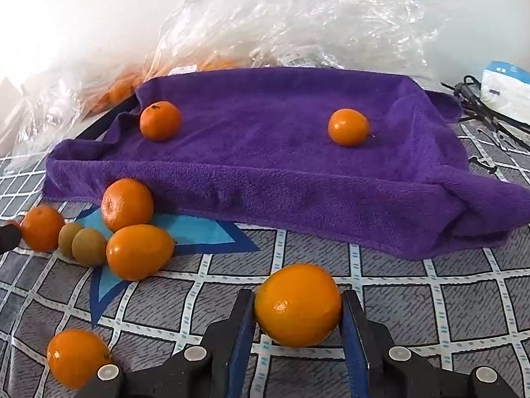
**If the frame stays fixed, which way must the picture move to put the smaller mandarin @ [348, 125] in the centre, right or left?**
left

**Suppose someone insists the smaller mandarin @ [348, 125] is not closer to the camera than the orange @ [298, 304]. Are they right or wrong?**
right

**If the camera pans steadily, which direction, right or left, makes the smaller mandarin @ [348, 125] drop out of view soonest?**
left

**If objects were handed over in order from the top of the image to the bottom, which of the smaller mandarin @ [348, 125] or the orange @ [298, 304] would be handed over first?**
the smaller mandarin

